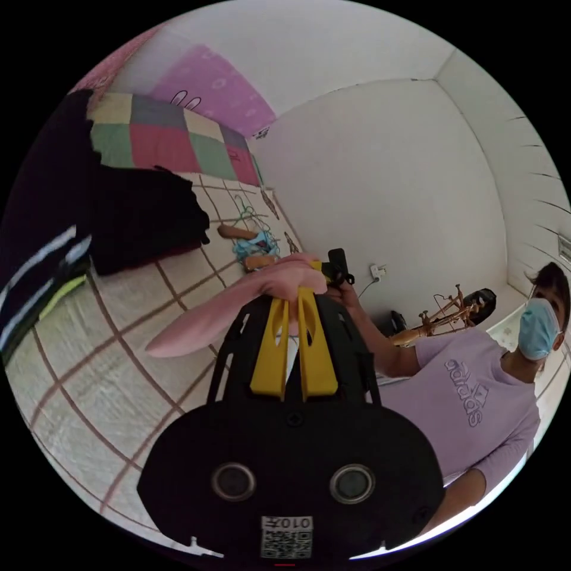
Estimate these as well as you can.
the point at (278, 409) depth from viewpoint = 50mm
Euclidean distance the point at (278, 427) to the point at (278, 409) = 7mm
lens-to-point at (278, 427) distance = 44mm
